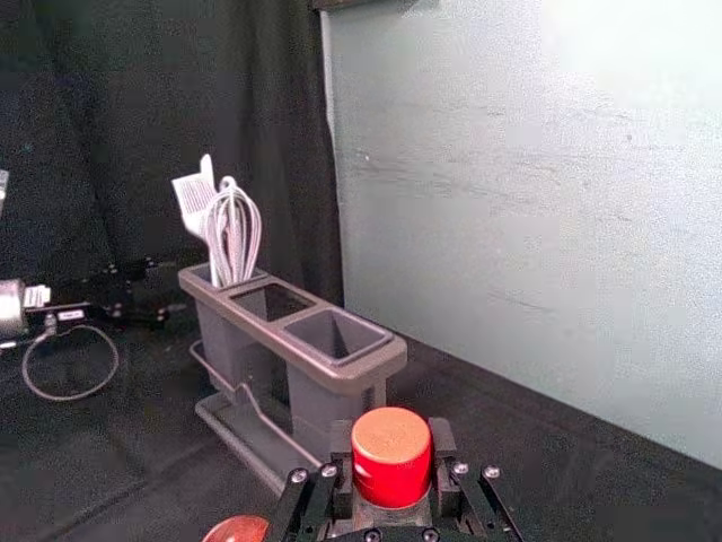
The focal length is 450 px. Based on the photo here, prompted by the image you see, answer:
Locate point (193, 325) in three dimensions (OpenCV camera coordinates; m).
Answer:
(-0.236, 0.076, 0.629)

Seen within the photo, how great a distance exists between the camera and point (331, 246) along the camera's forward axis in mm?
1043

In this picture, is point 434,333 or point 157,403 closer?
point 157,403

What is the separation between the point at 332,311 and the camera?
12.86 inches

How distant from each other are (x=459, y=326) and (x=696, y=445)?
41.9 cm

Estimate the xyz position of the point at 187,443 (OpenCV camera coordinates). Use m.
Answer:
(-0.166, 0.165, 0.425)

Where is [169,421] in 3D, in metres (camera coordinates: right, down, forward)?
(-0.194, 0.153, 0.451)

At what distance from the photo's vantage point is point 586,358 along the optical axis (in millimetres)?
746

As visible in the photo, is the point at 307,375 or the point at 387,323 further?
the point at 387,323

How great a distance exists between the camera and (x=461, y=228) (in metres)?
0.841

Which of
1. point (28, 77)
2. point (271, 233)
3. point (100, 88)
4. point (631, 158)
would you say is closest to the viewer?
point (631, 158)

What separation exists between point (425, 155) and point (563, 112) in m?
0.261

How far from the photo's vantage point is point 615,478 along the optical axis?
1.248ft

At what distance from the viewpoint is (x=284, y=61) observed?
91.6 centimetres

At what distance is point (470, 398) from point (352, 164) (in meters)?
0.641

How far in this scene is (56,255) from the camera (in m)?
0.798

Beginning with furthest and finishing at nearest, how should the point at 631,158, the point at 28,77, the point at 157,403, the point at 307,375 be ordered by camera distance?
the point at 28,77
the point at 631,158
the point at 157,403
the point at 307,375

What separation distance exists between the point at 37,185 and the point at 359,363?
758 mm

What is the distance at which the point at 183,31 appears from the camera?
2.675 feet

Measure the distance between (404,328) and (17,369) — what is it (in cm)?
71.2

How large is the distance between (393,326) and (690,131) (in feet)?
2.191

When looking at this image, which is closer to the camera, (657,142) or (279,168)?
(657,142)

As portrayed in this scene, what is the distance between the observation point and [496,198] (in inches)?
30.49
